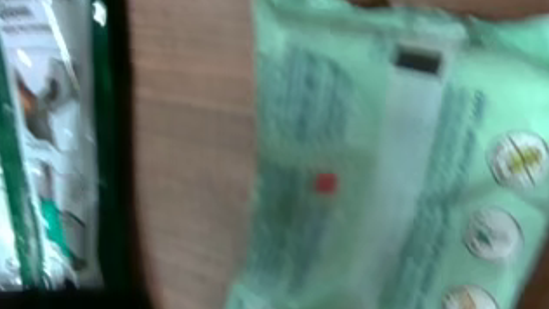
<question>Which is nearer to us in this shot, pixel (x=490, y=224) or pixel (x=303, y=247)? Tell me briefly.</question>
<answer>Going with pixel (x=490, y=224).</answer>
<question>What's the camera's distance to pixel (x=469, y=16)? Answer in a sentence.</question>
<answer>It's 13.9 centimeters away.</answer>
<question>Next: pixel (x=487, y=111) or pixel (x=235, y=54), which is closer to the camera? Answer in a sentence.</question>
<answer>Pixel (x=487, y=111) is nearer.</answer>
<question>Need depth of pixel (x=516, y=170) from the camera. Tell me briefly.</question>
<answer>About 12.0 centimeters from the camera.</answer>
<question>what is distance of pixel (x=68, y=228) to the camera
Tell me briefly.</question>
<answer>About 21.7 centimeters.</answer>
